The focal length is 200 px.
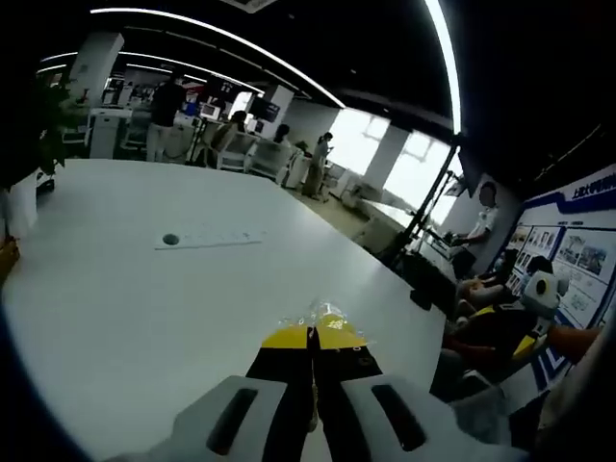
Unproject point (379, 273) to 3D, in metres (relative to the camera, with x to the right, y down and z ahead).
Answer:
(0.245, 0.155, 0.699)

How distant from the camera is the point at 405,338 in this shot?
427mm

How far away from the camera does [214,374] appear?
0.197 m

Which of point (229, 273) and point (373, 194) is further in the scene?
point (373, 194)

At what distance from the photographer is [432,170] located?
400.0 centimetres

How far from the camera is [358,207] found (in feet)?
16.234

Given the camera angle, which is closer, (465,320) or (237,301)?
(237,301)

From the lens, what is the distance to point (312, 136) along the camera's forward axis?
18.291ft

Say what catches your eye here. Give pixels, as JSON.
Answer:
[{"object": "crinkled clear plastic bag", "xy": [322, 313]}, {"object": "white table", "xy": [124, 289]}]

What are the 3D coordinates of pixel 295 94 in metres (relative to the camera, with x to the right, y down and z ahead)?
(-0.580, -4.584, 5.735)

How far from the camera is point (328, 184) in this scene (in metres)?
4.727

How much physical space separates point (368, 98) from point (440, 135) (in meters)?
1.896

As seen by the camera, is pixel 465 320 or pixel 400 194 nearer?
pixel 465 320

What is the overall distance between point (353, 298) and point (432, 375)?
299mm

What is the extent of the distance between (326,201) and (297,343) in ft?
15.660

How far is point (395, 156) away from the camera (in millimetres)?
4535

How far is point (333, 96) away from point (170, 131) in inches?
166.60

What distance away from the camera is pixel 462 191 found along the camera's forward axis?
4.364 feet
